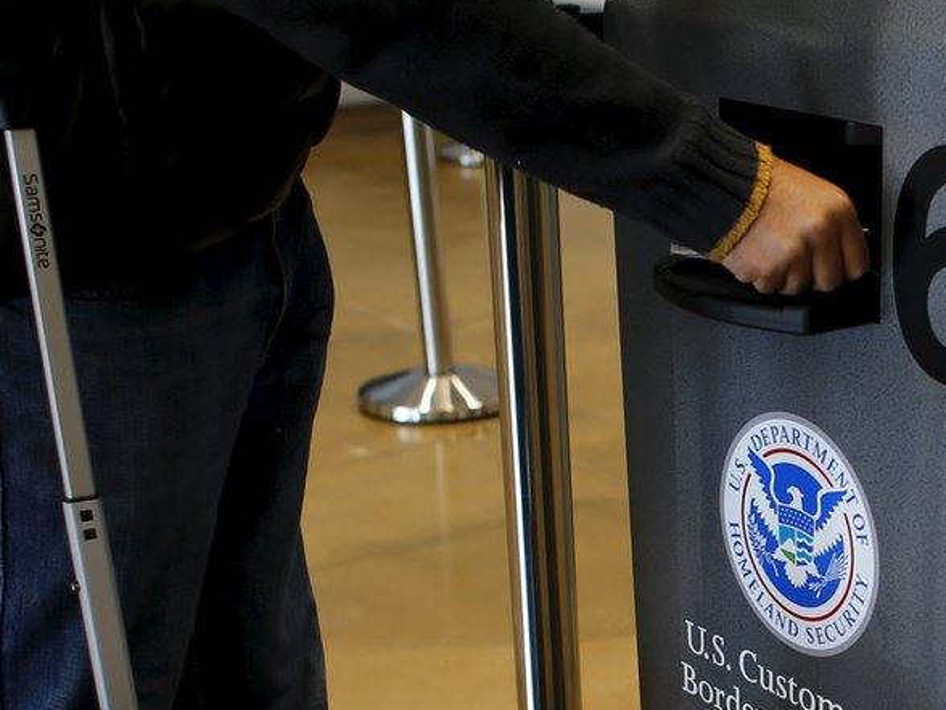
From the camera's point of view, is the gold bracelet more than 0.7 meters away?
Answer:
yes
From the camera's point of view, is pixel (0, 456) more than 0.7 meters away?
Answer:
yes
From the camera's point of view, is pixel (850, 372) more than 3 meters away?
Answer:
no
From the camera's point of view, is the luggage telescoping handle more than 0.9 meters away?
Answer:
yes
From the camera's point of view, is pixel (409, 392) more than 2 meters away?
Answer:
yes
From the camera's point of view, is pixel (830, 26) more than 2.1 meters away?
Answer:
no
